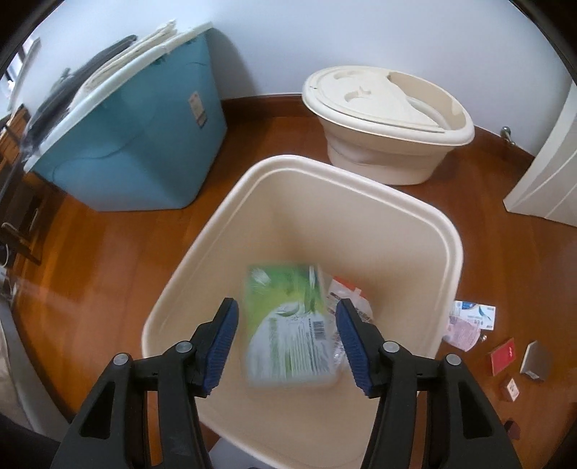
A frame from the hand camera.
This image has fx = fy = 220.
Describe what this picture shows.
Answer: A black two-fingered gripper is over a large cream bin with a blurry green and white package and other small items inside, on a brown floor with a blue container, a lidded white bin and scattered small items nearby.
Distance between the wood floor at column 108, row 259 and the cream bin at column 414, row 205 please
In centimeters, please.
Answer: 73
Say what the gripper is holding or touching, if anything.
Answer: A green and white package, it seems
Depth check: which is nearer the camera, the spot at column 463, row 333 or the point at column 153, row 243?
Answer: spot at column 463, row 333
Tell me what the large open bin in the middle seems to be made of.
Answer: It seems to be made of smooth plastic.
What distance is the cream bin at column 414, row 205 from the camera at, in centimeters?
Answer: 17
